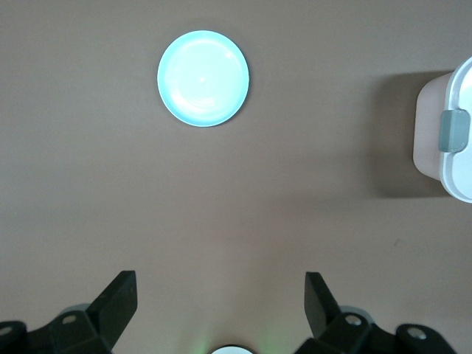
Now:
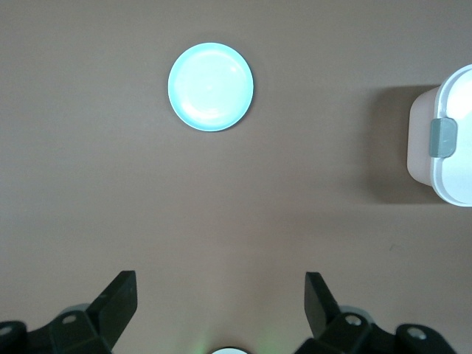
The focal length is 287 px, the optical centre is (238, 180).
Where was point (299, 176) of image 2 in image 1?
[299, 171]
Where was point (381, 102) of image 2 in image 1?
[386, 91]
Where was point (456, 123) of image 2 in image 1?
[469, 115]
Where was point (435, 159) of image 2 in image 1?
[445, 154]
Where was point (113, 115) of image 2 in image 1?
[101, 111]
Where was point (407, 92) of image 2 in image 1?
[414, 79]
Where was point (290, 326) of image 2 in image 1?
[292, 323]
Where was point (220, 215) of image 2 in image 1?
[217, 214]
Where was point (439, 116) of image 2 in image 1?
[450, 107]
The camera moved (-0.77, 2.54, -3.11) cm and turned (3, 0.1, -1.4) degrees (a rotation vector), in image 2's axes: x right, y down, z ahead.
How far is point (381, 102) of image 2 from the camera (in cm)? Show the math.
Same point in image 1: (386, 91)
Lens distortion: small
Corrected for the turn = (386, 91) rotated by (-3, -0.1, 1.4) degrees = (385, 111)
Disparity in y = 111 − 102 = 9 px, too small to triangulate
Estimated depth ≈ 61.5 cm
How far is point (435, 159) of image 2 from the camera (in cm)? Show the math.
Same point in image 1: (445, 154)
Lens distortion: small
Corrected for the turn = (445, 154) rotated by (-3, -0.1, 1.4) degrees = (444, 174)
Disparity in y = 174 − 159 = 15 px
Pixels from centre = 174 − 180 = -6 px
Depth = (focal length × move down − pixels from centre × move ahead) ÷ disparity = (287 × 2.54 − (-6) × (-3.11)) ÷ 15 = (728.98 − 18.66) ÷ 15 = 710.32 ÷ 15 = 47.4 cm
